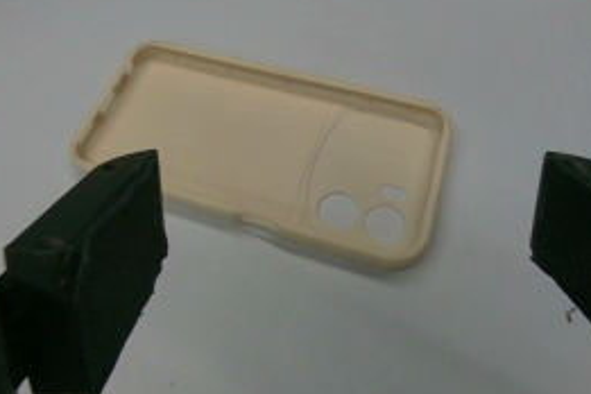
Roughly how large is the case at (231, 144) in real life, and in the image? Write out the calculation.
True size ~ 17.0 cm
Opposite edges: (94, 113), (438, 192)
Apparent size = sqrt((438 - 94)**2 + (192 - 113)**2) = 353 px
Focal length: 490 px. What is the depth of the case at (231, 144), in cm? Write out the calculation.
Depth = focal length * true size / apparent size = 490 * 17.0 / 353 = 23.6 cm
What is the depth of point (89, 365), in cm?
6.5
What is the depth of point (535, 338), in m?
0.18
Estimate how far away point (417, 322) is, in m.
0.19
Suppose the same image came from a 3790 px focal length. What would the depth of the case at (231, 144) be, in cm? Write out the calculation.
Depth = focal length * true size / apparent size = 3790 * 17.0 / 353 = 182.5 cm
